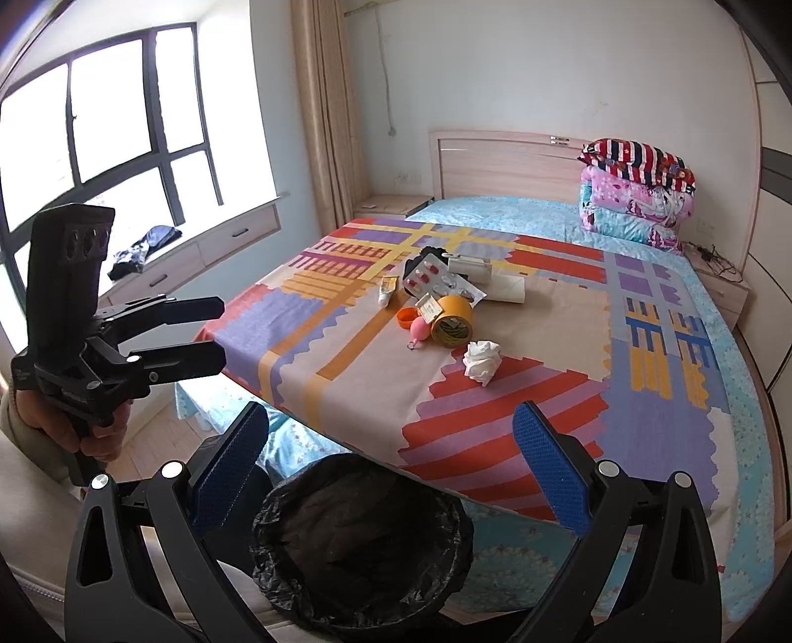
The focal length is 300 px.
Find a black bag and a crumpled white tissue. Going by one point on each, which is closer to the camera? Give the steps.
Black bag: pixel (362, 539), depth: about 37.6 cm
Crumpled white tissue: pixel (481, 360), depth: about 28.9 cm
Depths: 28.9 < 37.6
Closer to the camera: crumpled white tissue
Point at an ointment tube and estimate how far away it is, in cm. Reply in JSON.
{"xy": [387, 291], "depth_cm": 45.3}
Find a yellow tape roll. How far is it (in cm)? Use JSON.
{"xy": [452, 318], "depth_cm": 32.0}
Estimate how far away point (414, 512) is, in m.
0.358
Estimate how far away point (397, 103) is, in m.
1.808
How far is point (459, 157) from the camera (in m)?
1.847
